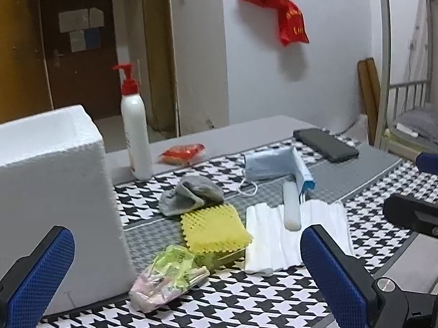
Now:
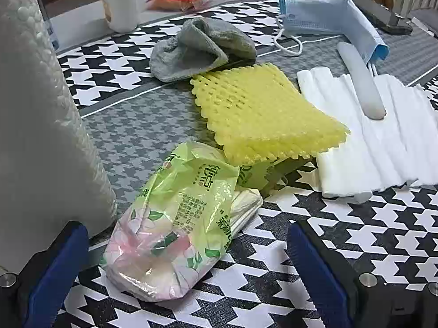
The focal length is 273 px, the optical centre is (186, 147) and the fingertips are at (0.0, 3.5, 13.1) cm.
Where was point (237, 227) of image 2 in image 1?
[194, 281]
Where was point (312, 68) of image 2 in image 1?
[257, 204]
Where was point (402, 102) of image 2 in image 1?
[319, 217]
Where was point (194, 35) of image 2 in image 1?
[183, 190]
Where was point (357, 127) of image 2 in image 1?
[277, 235]
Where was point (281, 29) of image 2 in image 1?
[244, 178]
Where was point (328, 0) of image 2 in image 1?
[277, 152]
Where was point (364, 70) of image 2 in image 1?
[295, 200]
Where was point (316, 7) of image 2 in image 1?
[268, 160]
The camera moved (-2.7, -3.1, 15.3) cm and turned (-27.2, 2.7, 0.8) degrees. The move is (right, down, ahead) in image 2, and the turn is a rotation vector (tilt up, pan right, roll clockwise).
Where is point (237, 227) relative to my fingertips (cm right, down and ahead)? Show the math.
Same point in image 1: (194, 281)
Lens distortion: too large to triangulate
Estimated depth ≈ 11.6 cm
Right of the camera ≈ 2.3 cm
Down from the camera ≈ 3.5 cm
From the fingertips = (right, down, depth) - fingertips = (2.3, 3.5, 11.6) - (0.0, 3.5, 13.1) = (2.3, 0.0, -1.5) cm
Between the fingers? maybe
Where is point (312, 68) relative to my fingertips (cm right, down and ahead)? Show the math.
Same point in image 1: (257, 204)
Lens distortion: too large to triangulate
Estimated depth ≈ 19.9 cm
Right of the camera ≈ 10.3 cm
Down from the camera ≈ -6.5 cm
From the fingertips = (right, down, depth) - fingertips = (10.3, -6.5, 19.9) - (0.0, 3.5, 13.1) = (10.3, -10.0, 6.8) cm
Between the fingers? no
